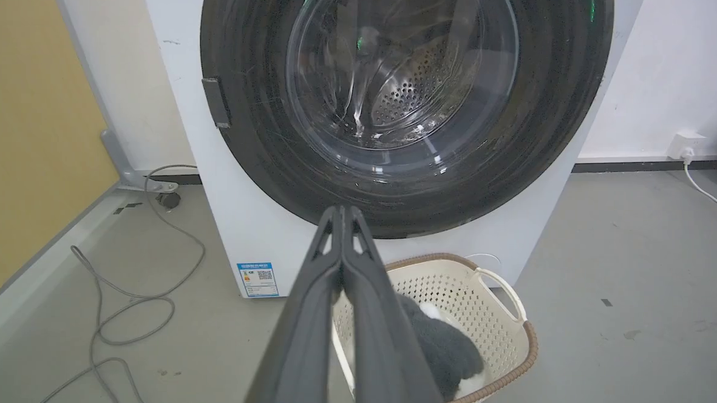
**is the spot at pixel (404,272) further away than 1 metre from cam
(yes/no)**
no

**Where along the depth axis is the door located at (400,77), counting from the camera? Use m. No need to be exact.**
0.44 metres

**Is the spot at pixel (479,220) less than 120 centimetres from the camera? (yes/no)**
yes

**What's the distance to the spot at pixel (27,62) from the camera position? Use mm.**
647 millimetres

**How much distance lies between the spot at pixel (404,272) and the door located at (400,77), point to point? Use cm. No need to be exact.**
35 centimetres

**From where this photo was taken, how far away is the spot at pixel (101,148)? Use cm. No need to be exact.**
89 centimetres

